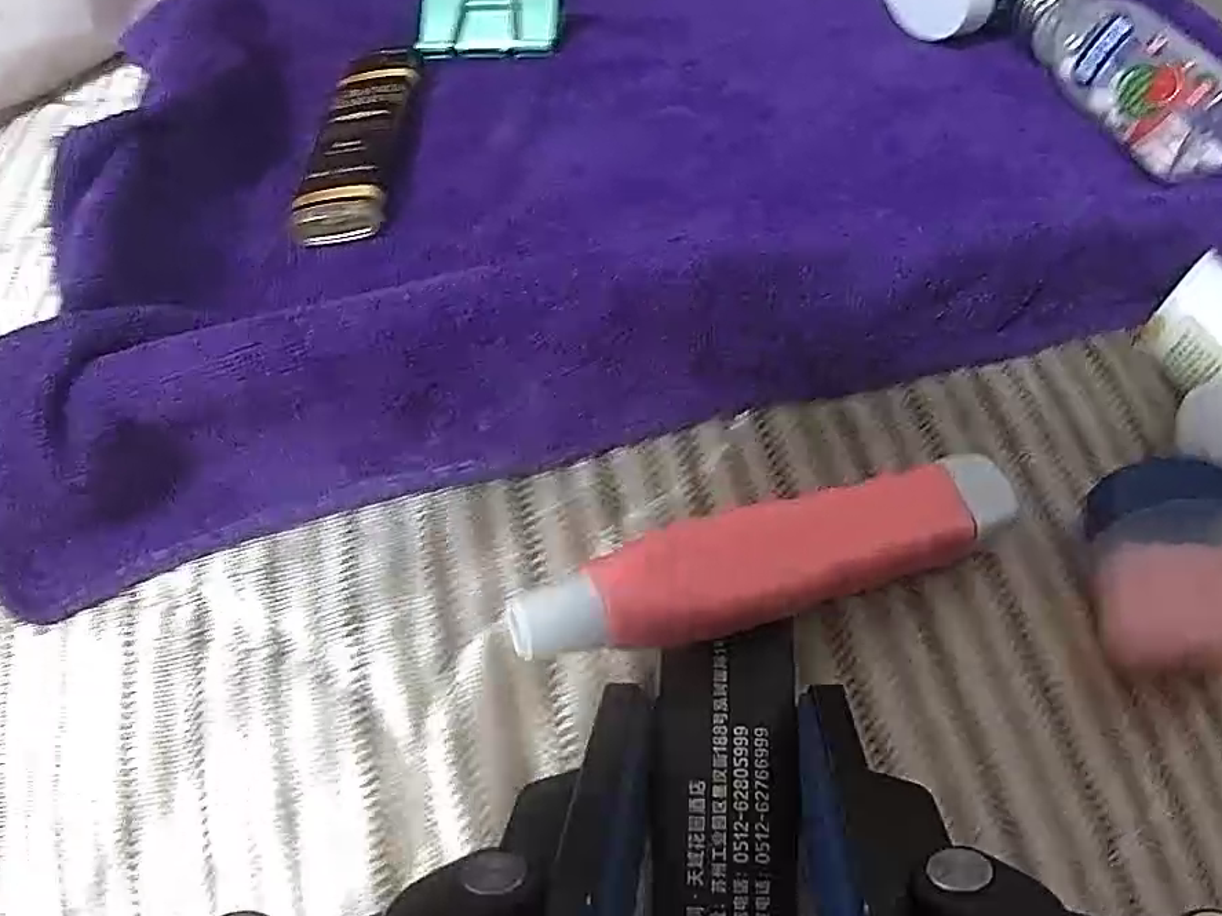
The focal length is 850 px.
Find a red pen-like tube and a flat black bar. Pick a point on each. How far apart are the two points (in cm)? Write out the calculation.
Red pen-like tube: pixel (762, 559), depth ~ 12.2 cm
Flat black bar: pixel (723, 862), depth ~ 10.5 cm
Difference across the image ~ 4.0 cm
Depth difference = 12.2 - 10.5 = 1.7 cm
Straight-line distance = sqrt(difference across the image**2 + depth difference**2) = sqrt(4.0**2 + 1.7**2) = 4.3 cm
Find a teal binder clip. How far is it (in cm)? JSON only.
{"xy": [493, 8], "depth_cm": 21.3}
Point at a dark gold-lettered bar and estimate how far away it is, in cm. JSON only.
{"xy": [356, 146], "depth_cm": 18.0}
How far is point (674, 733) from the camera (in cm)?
11.4
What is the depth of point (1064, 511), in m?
0.154
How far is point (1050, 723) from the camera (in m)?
0.132
